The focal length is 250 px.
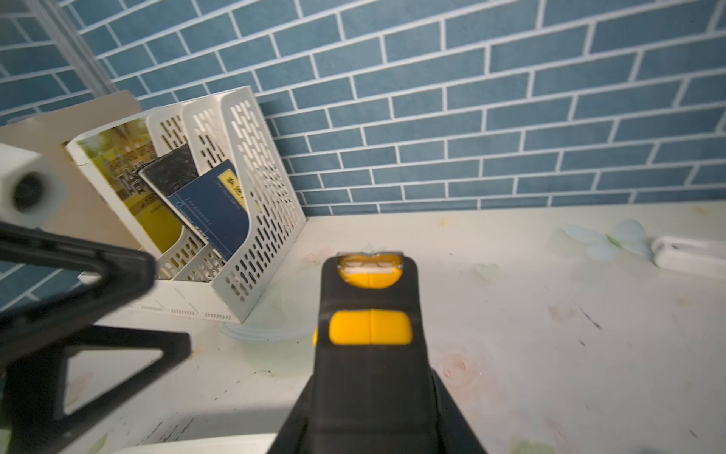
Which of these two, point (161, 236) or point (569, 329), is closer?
point (569, 329)

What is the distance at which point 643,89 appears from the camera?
36.4cm

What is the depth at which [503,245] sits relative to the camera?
1.399ft

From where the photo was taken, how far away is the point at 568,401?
0.256m

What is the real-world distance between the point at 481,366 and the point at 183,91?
0.713 metres

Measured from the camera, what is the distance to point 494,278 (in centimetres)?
38.3

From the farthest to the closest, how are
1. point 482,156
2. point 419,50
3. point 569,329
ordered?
point 482,156, point 419,50, point 569,329

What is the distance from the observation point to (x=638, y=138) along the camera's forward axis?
1.311 feet

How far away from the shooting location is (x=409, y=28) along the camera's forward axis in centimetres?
38.6

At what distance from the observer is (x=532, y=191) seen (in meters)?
0.491

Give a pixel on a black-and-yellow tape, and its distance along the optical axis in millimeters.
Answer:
(369, 330), 71 millimeters

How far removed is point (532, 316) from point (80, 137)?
659 millimetres

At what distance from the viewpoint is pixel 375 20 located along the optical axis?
391mm

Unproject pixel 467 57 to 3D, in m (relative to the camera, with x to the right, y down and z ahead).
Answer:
(0.154, -0.254, 0.390)

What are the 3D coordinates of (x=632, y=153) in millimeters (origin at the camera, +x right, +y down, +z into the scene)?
(432, -125, 414)

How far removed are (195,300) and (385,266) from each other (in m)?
0.431

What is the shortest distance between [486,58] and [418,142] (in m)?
0.155

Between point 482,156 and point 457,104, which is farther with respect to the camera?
point 482,156
